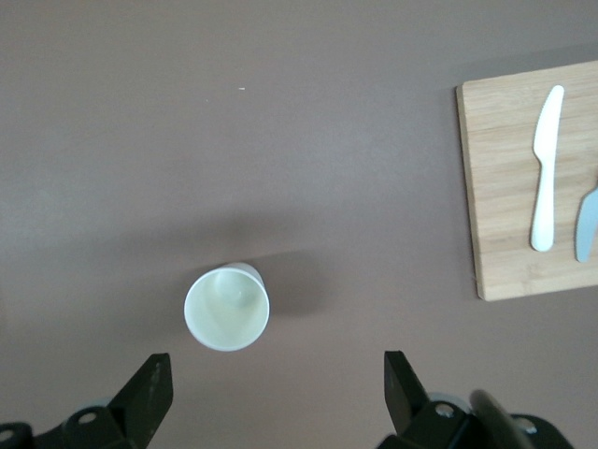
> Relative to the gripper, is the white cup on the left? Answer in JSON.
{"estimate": true}
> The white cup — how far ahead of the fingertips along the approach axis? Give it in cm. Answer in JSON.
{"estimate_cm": 22.8}
